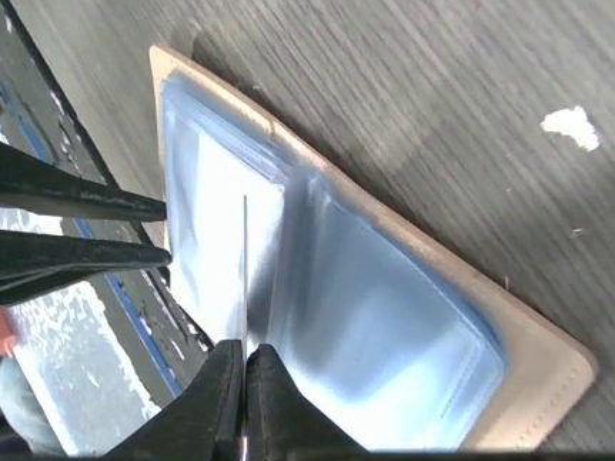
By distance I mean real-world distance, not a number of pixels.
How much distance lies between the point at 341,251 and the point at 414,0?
60 mm

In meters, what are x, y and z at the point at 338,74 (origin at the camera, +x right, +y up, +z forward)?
(0.007, 0.038, 0.155)

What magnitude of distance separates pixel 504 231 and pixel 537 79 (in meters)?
0.032

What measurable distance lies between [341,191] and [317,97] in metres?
0.026

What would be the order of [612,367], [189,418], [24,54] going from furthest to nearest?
[24,54] > [612,367] > [189,418]

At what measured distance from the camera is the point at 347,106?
0.513 feet

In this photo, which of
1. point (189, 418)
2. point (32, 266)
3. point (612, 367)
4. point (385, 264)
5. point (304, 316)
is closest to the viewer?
point (189, 418)

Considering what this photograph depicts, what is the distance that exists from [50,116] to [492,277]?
0.273 meters

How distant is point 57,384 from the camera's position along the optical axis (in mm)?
594

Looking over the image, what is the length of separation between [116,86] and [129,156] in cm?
3.1

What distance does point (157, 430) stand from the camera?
0.087 m

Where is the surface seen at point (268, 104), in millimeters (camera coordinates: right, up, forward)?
(-11, 36, 180)

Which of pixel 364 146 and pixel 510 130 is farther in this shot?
pixel 364 146

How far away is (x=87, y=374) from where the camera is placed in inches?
18.44

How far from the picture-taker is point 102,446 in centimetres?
53.2

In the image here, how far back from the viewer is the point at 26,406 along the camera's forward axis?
2.618ft

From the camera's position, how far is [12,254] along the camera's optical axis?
0.634ft

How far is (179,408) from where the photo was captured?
96 mm

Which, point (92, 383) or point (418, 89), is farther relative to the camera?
point (92, 383)

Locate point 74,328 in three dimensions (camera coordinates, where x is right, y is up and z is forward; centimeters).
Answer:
(-17.6, -7.4, 44.9)

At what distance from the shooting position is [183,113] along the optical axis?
0.608 ft

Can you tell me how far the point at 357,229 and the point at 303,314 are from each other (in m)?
0.033

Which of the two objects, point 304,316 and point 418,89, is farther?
point 304,316
